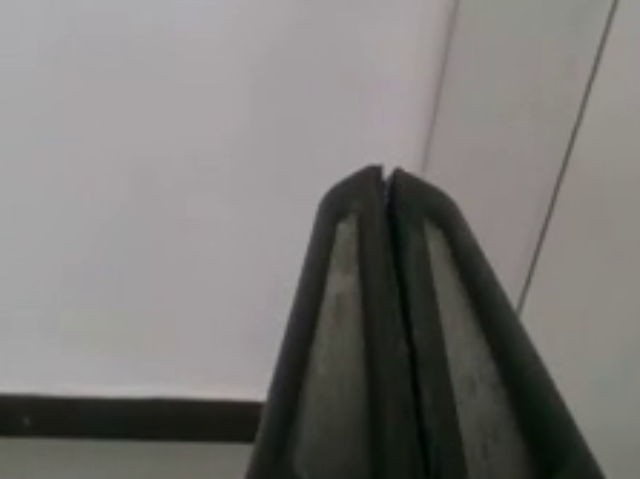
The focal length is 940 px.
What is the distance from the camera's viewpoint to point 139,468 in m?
0.947

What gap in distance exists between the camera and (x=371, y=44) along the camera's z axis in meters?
0.711

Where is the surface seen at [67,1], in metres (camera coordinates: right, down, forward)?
(-0.184, -0.173, 0.676)

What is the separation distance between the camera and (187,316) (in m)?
0.878

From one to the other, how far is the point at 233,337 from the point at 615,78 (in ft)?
1.767

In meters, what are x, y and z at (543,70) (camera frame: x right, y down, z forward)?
(0.116, -0.088, 0.485)

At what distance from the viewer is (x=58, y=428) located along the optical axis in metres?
0.949

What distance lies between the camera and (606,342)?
56.0 cm

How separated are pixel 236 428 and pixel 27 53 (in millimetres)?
445

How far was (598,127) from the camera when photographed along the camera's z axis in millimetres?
453

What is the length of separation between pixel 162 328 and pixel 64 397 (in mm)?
137

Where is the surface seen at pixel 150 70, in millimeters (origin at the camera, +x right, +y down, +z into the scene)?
(-130, -130, 714)

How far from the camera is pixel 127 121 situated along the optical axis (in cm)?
74.1

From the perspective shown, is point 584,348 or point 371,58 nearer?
point 584,348

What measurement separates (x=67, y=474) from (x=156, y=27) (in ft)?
1.576

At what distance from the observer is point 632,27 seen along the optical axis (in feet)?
1.377

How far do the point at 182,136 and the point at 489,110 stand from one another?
27.0cm

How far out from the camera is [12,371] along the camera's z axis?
0.905 m

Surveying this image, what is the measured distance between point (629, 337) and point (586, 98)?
0.591ft
